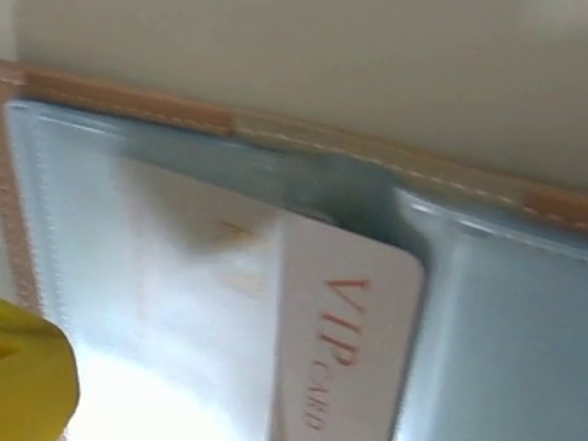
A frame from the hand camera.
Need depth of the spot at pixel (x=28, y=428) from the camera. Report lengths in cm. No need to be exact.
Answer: ~10 cm.
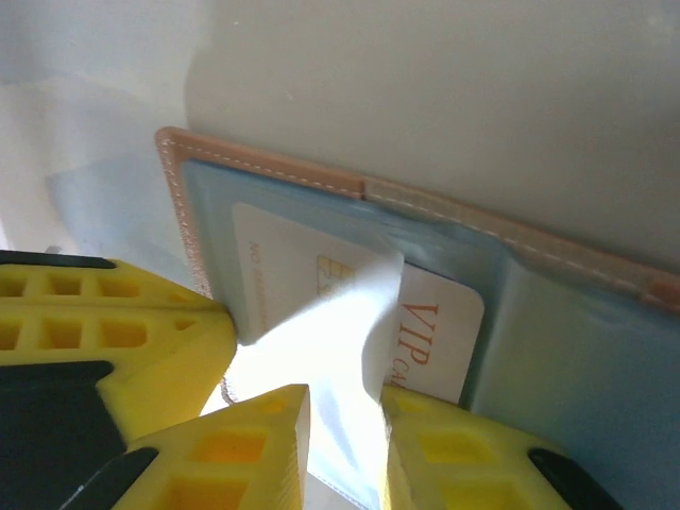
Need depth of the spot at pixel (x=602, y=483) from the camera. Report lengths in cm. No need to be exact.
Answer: ~7 cm.
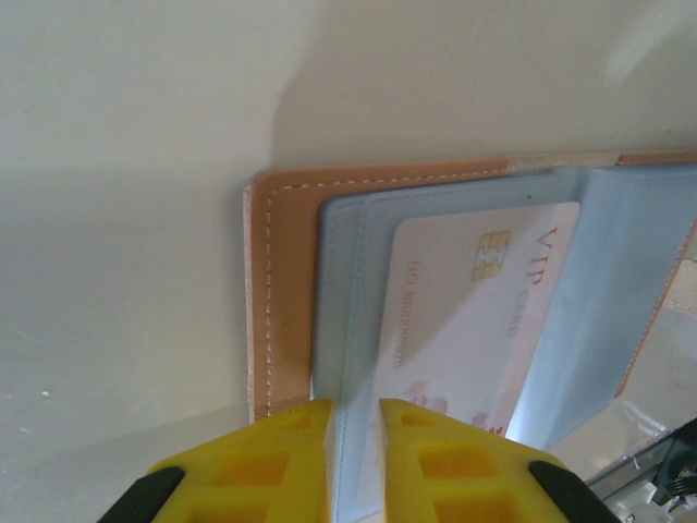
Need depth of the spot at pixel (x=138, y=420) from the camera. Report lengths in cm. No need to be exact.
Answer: ~8 cm.
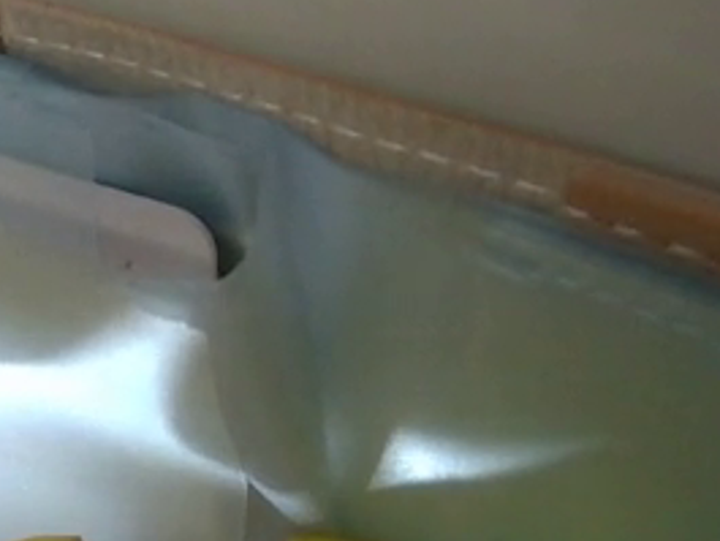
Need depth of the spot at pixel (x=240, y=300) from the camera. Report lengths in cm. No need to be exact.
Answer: ~7 cm.
